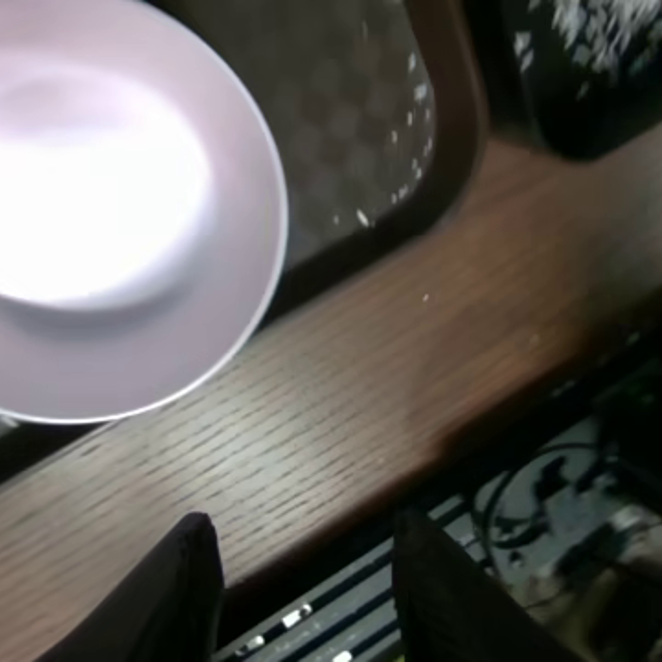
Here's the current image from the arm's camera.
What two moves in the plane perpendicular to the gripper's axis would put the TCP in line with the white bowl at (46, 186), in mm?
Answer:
Left 79 mm, up 31 mm.
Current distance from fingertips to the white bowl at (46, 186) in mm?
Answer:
About 147 mm.
